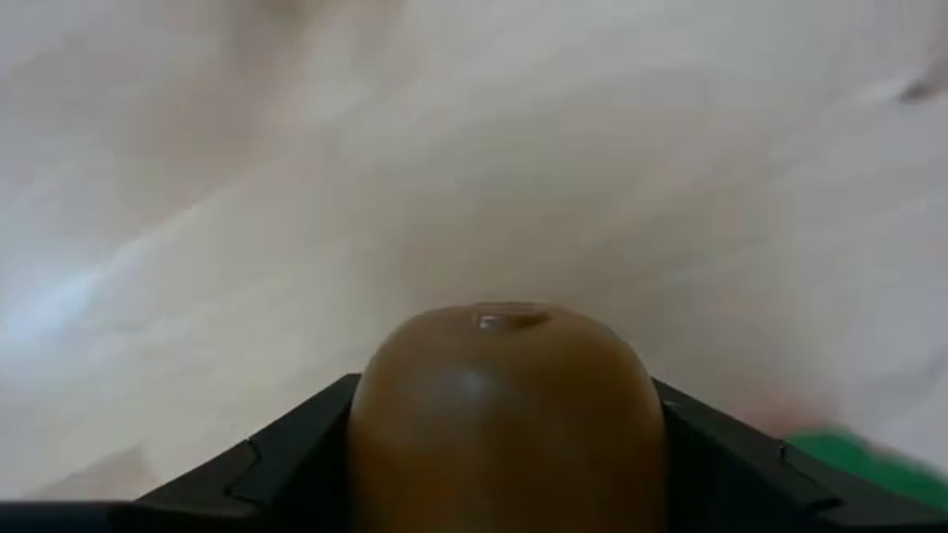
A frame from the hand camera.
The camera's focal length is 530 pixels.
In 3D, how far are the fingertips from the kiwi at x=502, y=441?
43 millimeters
